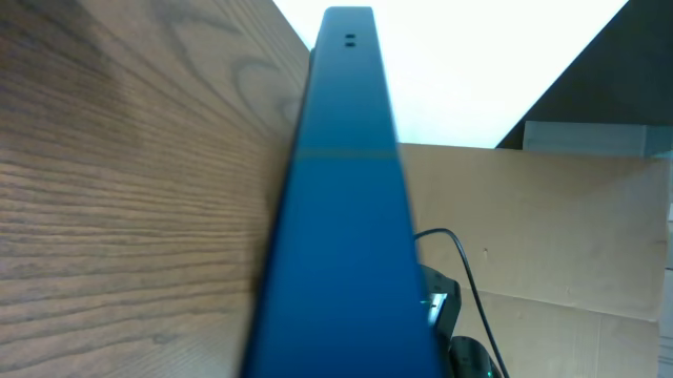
(1) How much is the distance from point column 89, row 255 to point column 260, row 251 (inches)?
Solution: 9.0
(2) How much is the distance from point column 43, row 142 to point column 422, row 153 (inches)?
Solution: 37.2
(3) How much is the distance from point column 270, row 33 to point column 67, row 309 (inches)?
Solution: 12.7
(4) which is nearer, point column 43, row 142 or point column 169, row 102
Solution: point column 43, row 142
(5) Tell me the distance between the camera and point column 260, row 251. Give it in inches.
Solution: 16.7
(6) Compute the depth of point column 422, row 153 in camera coordinates. Give it in inches.
Solution: 40.4
